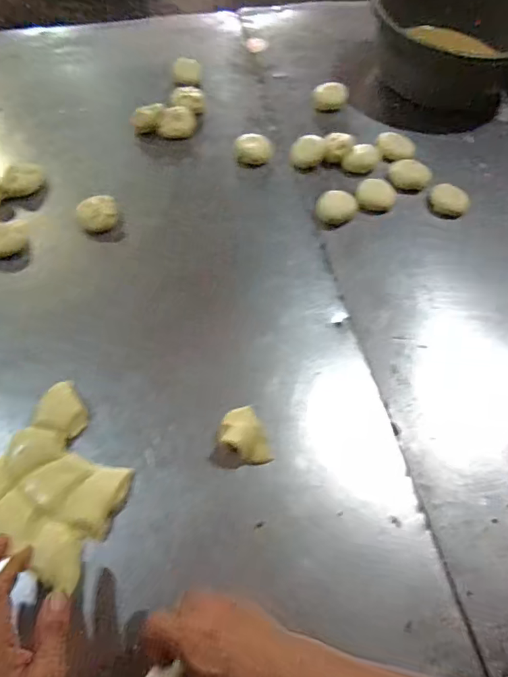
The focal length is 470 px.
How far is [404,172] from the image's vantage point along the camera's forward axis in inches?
28.22

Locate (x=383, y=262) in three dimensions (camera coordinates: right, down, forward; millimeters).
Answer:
(179, -106, 650)

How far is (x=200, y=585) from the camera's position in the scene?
45.4 cm

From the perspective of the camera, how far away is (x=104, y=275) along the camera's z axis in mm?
614

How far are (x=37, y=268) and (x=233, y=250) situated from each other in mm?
268

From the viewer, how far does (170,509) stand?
19.02 inches

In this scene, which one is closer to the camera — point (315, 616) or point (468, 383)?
point (315, 616)

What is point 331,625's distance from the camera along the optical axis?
448mm

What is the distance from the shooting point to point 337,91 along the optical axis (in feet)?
2.693

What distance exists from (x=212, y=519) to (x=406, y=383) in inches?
10.92

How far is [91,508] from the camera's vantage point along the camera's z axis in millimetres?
474

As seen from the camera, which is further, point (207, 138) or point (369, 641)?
point (207, 138)

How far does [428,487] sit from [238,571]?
220 millimetres

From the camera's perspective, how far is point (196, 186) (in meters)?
0.708

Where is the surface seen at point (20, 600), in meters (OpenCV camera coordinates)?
(-0.215, 0.241, 0.434)

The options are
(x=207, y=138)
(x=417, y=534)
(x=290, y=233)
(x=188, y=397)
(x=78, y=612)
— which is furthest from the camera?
(x=207, y=138)

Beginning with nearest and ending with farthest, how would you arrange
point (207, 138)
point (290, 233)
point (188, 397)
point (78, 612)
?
point (78, 612)
point (188, 397)
point (290, 233)
point (207, 138)

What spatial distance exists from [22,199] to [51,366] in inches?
11.64

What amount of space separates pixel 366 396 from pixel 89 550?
1.118 feet

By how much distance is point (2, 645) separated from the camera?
33.8 centimetres

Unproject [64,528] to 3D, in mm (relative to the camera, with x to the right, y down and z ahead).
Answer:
(-187, 186, 462)

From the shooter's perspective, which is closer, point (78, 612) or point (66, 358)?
point (78, 612)

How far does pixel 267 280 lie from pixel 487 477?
1.162 ft
